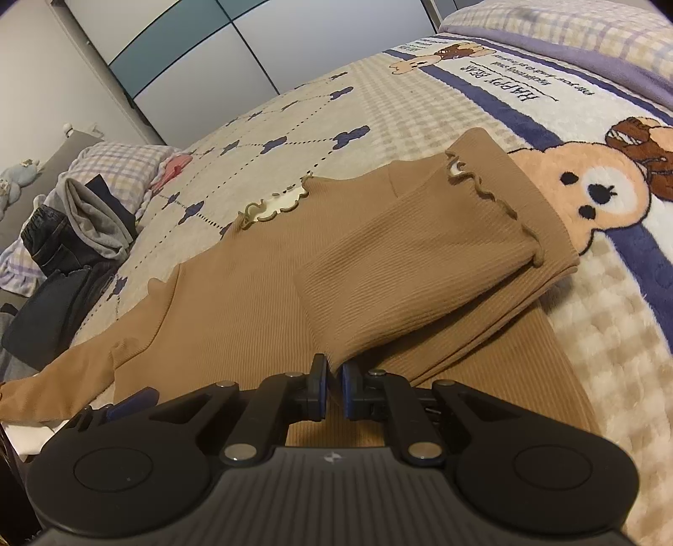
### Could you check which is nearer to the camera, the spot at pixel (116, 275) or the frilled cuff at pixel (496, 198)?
frilled cuff at pixel (496, 198)

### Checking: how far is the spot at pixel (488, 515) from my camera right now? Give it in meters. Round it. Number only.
0.04

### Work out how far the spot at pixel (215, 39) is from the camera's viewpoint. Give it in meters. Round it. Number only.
1.13

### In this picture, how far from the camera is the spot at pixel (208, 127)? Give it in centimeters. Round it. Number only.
149

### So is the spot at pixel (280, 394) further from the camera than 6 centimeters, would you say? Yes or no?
yes

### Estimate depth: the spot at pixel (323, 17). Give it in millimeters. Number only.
1063

